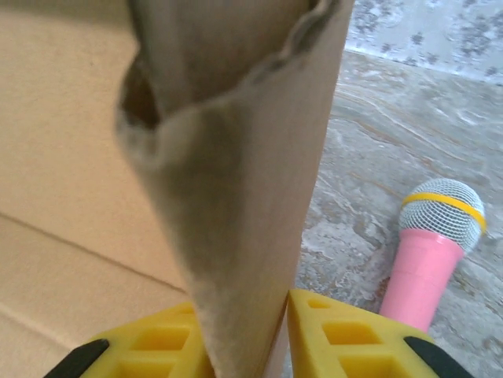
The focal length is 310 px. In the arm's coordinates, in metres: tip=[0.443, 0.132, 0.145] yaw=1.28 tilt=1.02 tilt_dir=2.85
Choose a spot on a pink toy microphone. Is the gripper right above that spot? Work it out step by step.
Pink toy microphone: pixel (442, 220)
Spot straight below the gripper: (255, 350)
Gap right in the image ~ 0.120 m
Gap up in the image ~ 0.066 m
Image right, in the arm's axes = (cos(yaw), sin(yaw)) = (cos(1.28), sin(1.28)) = (0.287, 0.958)
Image up, in the arm's axes = (-sin(yaw), cos(yaw)) = (-0.958, 0.287)
Move = gap right * image right + gap up * image up = 0.120 * (0.287, 0.958) + 0.066 * (-0.958, 0.287) = (-0.029, 0.134) m
New position = tip + move = (0.443, 0.132) + (-0.029, 0.134) = (0.414, 0.266) m
Length of the move = sqrt((-0.029)**2 + 0.134**2) = 0.137 m
Lined up (within 0.02 m)? 0.137 >= 0.02, so no
